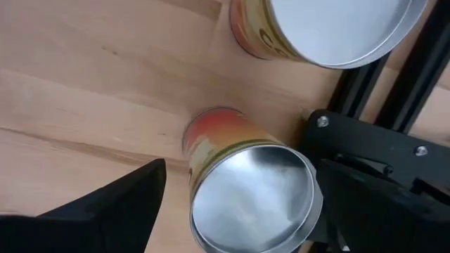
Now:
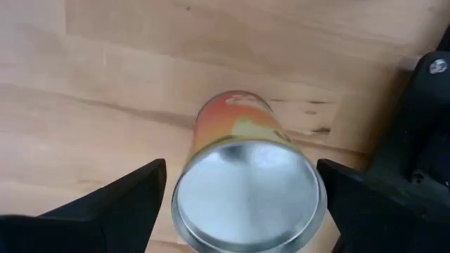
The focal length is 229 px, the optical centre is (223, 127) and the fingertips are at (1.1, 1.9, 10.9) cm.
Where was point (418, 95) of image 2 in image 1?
[311, 142]
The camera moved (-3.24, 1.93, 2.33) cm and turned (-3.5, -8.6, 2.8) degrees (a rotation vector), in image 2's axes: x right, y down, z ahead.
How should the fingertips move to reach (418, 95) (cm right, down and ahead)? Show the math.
In image 1: (311, 142)
Lens distortion: small
With the camera's turn undone = (311, 142) rotated by (3.5, 8.6, -2.8) degrees = (353, 123)
Shift in x = 353 − 418 = -65 px
Pixels from centre = 353 − 223 = 130 px
Depth = (focal length × move right − pixels from centre × move ahead) ÷ shift = (229 × (-3.24) − 130 × 2.33) ÷ (-65) = (-741.96 − 302.9) ÷ (-65) = -1044.86 ÷ (-65) = 16.1 cm
Right of the camera = (x − centre x) × depth ÷ focal length = (418 − 223) × 16.1 ÷ 229 = 13.7 cm
Down from the camera = (y − centre y) × depth ÷ focal length = (95 − 127) × 16.1 ÷ 229 = -2.2 cm
From the fingertips = (right, down, depth) − fingertips = (13.7, -2.2, 16.1) − (1.1, 1.9, 10.9) = (12.6, -4.1, 5.2) cm
Would the fingertips close on that exact spot? no
